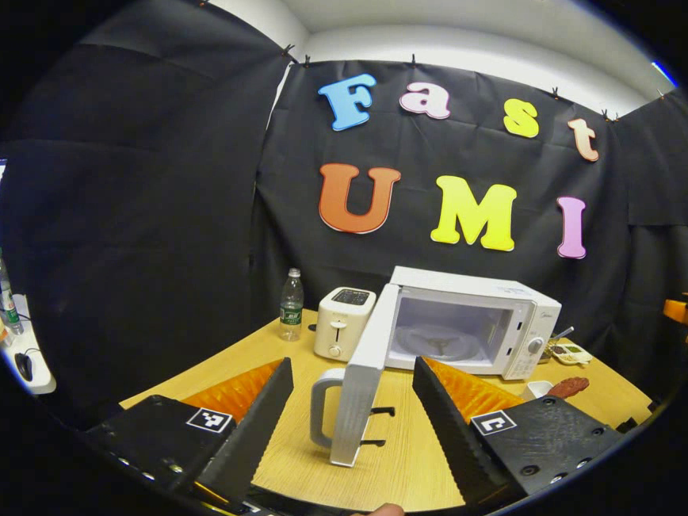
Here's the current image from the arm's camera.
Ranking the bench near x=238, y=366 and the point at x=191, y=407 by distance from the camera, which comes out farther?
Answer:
the bench near x=238, y=366
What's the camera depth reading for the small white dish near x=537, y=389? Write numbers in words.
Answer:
thirty-six centimetres
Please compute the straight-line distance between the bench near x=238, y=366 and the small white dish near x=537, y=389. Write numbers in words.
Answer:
sixty-seven centimetres
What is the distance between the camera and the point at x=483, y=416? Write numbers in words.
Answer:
seven centimetres
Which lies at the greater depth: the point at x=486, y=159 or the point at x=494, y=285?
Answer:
the point at x=486, y=159
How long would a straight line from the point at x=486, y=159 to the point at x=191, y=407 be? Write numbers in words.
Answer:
one hundred fifteen centimetres
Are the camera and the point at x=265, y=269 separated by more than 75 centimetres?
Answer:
yep
